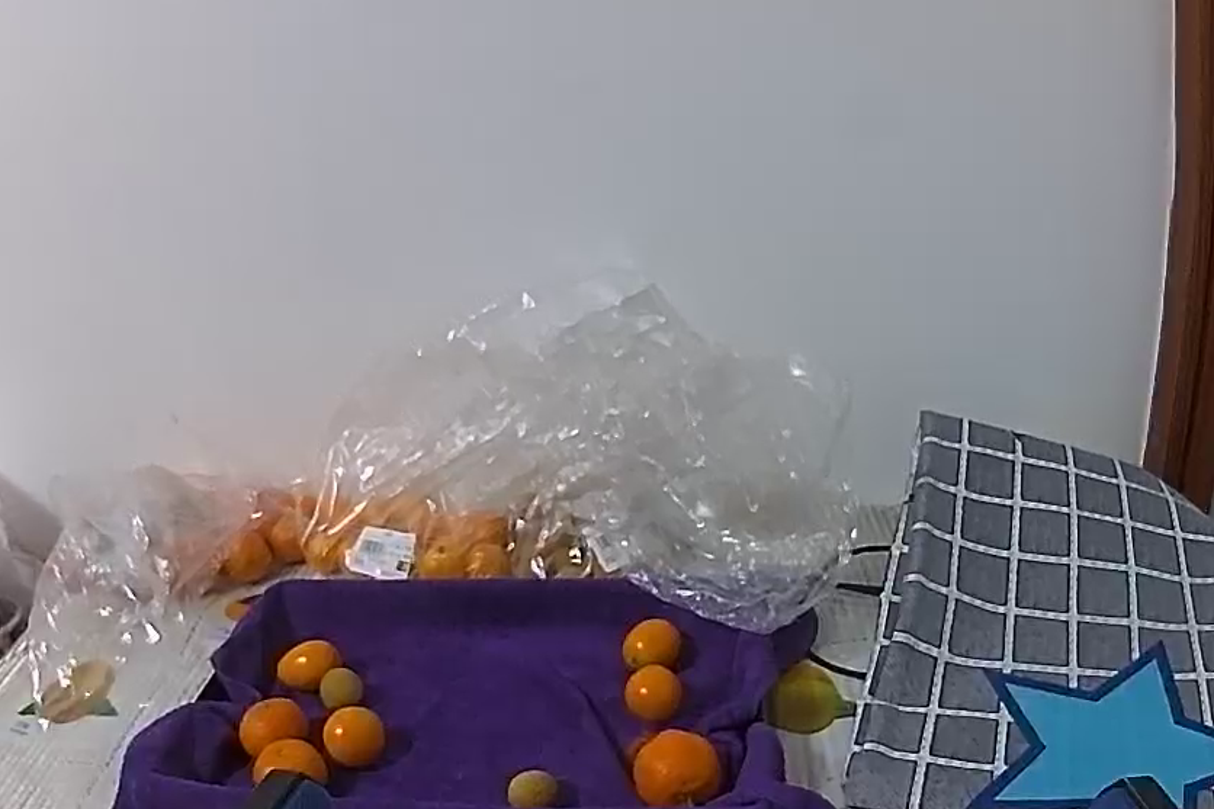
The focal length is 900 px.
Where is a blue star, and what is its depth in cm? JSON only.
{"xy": [1117, 731], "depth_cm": 44.0}
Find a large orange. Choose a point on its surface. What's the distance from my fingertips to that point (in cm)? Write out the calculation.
Where the fingertips would meet: pixel (718, 770), depth ≈ 12.9 cm
Large orange: pixel (674, 770), depth ≈ 41.5 cm
Ahead = object depth − fingertip depth = 41.5 − 12.9 = 28.6 cm
Right of the fingertips ≈ -1.9 cm
Down from the fingertips ≈ 8.1 cm
Distance = √(ahead² + right² + down²) = √(28.6² + (-1.9)² + 8.1²) = 29.8 cm
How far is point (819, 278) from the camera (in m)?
0.676
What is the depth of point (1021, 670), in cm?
49.2
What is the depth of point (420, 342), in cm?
64.4
